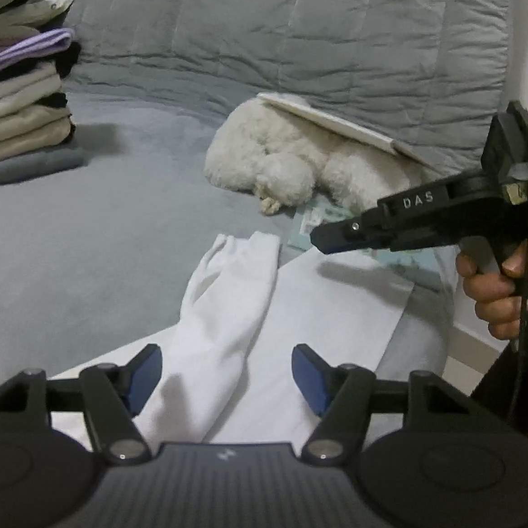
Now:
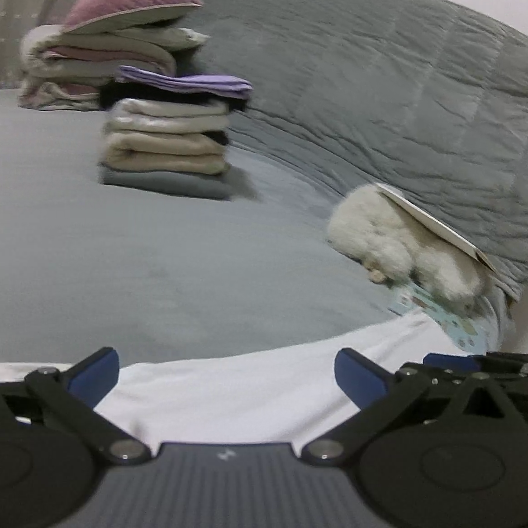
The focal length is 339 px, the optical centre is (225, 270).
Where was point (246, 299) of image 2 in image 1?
[71, 292]
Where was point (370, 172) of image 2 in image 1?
[262, 84]
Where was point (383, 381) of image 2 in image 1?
on the gripper
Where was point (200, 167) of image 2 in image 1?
[41, 141]
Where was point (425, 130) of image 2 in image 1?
[315, 23]
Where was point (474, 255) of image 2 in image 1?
[391, 150]
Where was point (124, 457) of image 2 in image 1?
on the gripper
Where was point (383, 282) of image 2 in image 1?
[280, 211]
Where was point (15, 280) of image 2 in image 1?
out of view
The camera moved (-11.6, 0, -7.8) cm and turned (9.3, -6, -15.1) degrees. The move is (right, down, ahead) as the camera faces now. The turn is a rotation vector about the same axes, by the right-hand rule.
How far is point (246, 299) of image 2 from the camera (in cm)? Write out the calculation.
In image 1: (71, 292)
Lens distortion: too large to triangulate
Depth by eye ≈ 32.1 cm
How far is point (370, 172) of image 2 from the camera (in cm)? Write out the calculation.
In image 1: (262, 84)
Lens distortion: too large to triangulate
Depth by eye ≈ 69.7 cm
